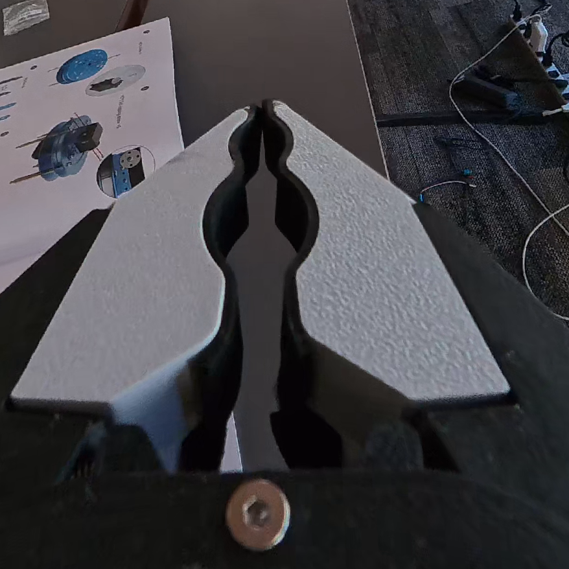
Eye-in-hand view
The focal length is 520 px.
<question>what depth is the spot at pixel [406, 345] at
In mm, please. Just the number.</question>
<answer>76</answer>
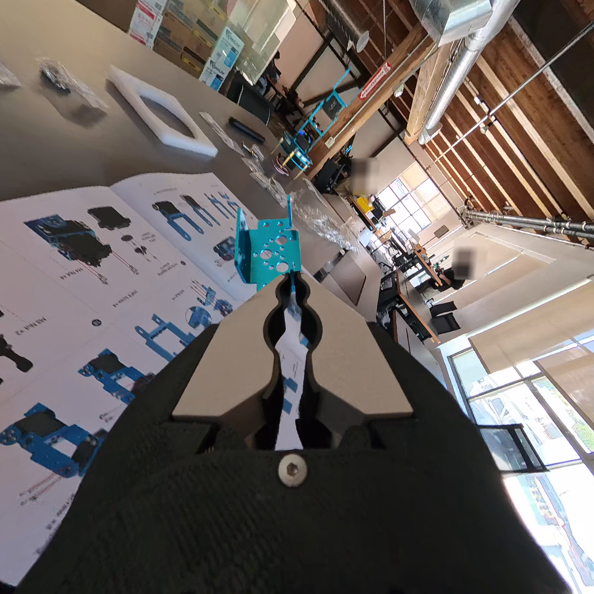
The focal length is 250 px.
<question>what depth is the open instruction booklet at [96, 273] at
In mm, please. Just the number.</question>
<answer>180</answer>
